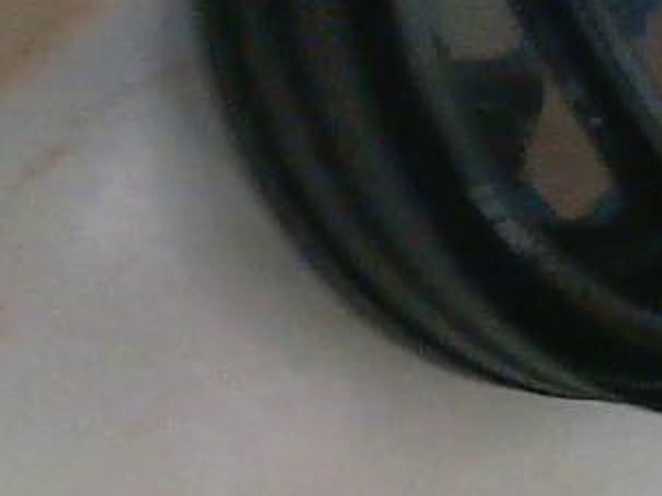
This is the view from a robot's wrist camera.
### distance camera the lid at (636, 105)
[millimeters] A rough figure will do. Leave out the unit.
88

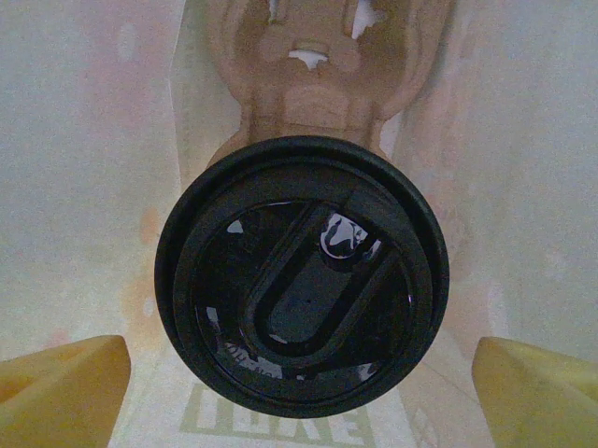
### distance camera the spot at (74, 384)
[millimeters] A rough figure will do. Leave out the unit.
73

